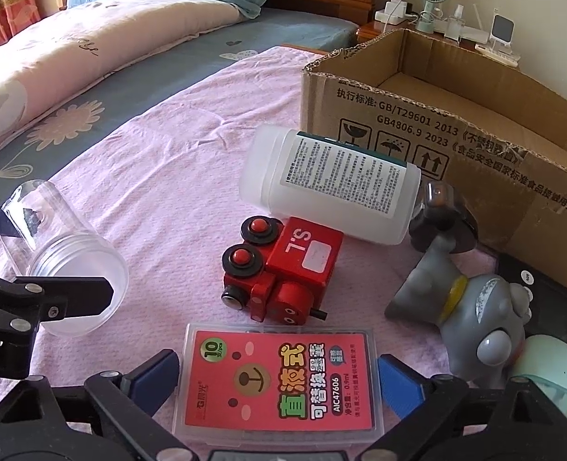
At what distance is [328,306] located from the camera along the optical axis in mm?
173

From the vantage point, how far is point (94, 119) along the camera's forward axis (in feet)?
1.576

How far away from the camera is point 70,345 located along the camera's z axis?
0.151 metres

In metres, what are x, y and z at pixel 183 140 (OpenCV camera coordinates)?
(-0.081, -0.075, 0.273)

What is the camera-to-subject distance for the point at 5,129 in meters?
0.420

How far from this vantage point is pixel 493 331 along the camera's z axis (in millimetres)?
127

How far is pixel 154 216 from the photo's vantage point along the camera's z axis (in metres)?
0.216

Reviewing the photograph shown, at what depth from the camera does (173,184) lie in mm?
239

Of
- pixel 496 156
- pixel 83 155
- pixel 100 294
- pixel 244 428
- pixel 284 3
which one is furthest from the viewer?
pixel 284 3

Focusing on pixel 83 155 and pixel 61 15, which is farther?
pixel 61 15

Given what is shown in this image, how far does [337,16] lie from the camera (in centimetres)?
95.9

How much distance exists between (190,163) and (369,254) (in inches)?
5.84

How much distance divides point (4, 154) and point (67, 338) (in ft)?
1.569

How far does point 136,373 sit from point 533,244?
222mm

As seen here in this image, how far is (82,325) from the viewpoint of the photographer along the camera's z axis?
0.451ft

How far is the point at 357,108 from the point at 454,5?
3.701 ft

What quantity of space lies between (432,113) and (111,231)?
204mm

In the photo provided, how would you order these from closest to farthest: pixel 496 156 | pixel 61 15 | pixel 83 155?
1. pixel 496 156
2. pixel 83 155
3. pixel 61 15

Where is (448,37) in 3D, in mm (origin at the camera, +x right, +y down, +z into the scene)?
(507, -620, 879)

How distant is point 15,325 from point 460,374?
0.179 meters

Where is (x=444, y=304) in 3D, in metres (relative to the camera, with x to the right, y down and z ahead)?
(0.072, 0.031, 0.142)

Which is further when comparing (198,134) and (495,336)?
(198,134)
